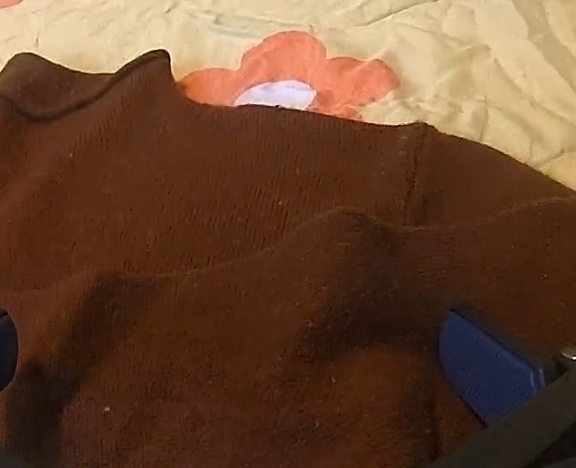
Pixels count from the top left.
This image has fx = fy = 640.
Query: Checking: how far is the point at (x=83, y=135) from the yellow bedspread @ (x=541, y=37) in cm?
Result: 19.5 cm
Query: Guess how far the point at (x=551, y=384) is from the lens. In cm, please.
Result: 8.4 cm
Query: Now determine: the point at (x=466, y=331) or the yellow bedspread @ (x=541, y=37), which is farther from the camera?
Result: The yellow bedspread @ (x=541, y=37)
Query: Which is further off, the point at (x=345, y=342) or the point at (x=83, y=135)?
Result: The point at (x=83, y=135)
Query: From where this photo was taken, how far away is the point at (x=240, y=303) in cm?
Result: 16.0 cm
